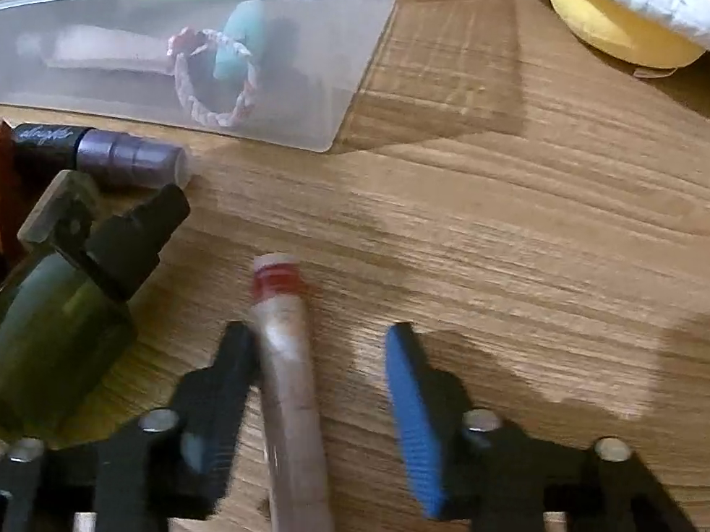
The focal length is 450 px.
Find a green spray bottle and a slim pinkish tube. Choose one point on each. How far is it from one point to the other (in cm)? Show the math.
Green spray bottle: pixel (42, 347), depth ≈ 10.0 cm
Slim pinkish tube: pixel (291, 397), depth ≈ 10.6 cm
Difference across the image ≈ 6.8 cm
Depth difference = 10.6 - 10.0 = 0.6 cm
Distance = √(difference across the image² + depth difference²) = √(6.8² + 0.6²) = 6.8 cm
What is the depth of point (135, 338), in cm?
12.4
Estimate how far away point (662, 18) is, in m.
0.137
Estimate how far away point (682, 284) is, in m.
0.131
